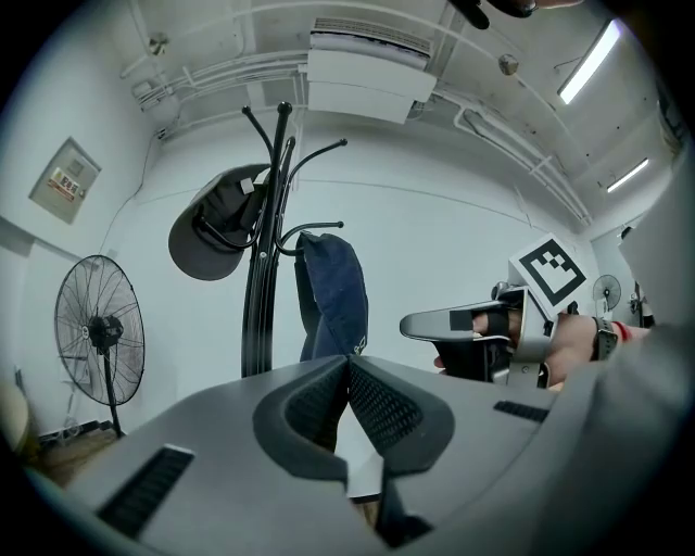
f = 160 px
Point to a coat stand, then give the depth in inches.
267,251, 11.2 inches
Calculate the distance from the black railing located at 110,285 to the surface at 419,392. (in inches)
There isn't a black railing in this view.
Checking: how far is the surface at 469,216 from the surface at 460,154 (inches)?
43.9 inches
